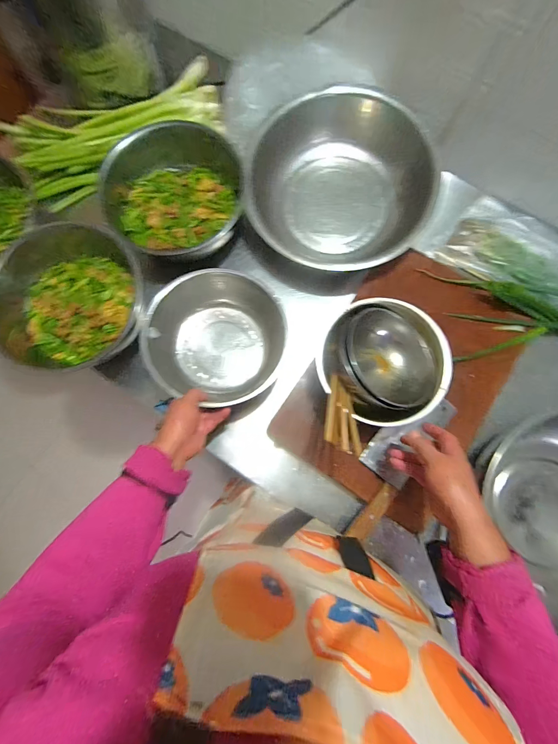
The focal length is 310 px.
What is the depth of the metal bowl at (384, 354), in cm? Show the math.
Endpoints: (315, 362), (453, 362)
Actual span ~ 23.6 cm
Span in the image = 453 - 315 = 138 px
Distance = focal length * actual span / span in the image = 310 * 23.6 / 138 = 53.0 cm
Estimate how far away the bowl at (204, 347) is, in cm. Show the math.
Endpoints: (139, 336), (287, 336)
Actual span ~ 27.7 cm
Span in the image = 287 - 139 = 148 px
Distance = focal length * actual span / span in the image = 310 * 27.7 / 148 = 58.0 cm
